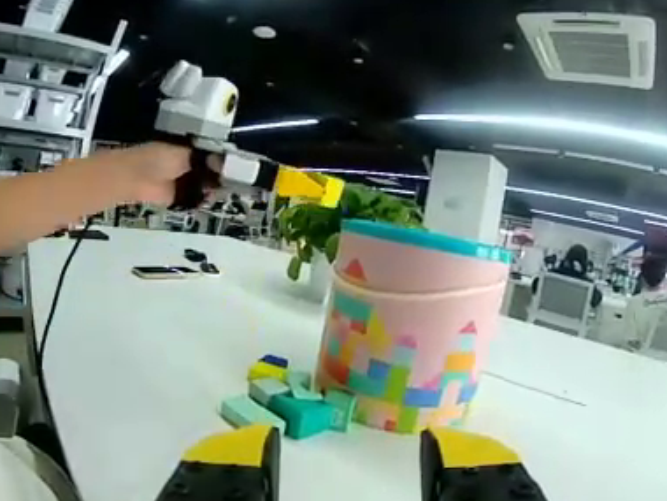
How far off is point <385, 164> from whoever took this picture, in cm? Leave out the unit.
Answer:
600
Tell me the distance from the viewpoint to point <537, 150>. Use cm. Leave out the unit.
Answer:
462
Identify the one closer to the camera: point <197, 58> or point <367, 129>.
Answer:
point <197, 58>
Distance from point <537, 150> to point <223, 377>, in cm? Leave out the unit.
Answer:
548
